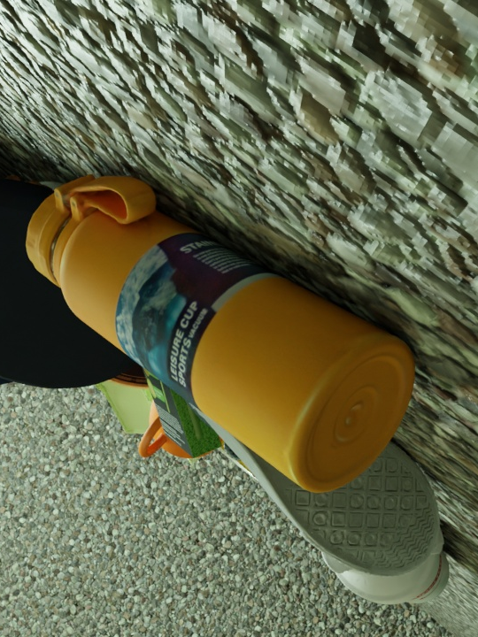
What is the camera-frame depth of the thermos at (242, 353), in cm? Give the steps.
Opposite edges: (54, 190), (389, 441)
True span across the view ≈ 21.5 cm
Span in pixels = sqrt((389 - 54)^2 + (441 - 190)^2) = 419 px
Focal length ≈ 810 px
Depth = focal length * true span / span in pixels = 810 * 21.5 / 419 = 41.6 cm
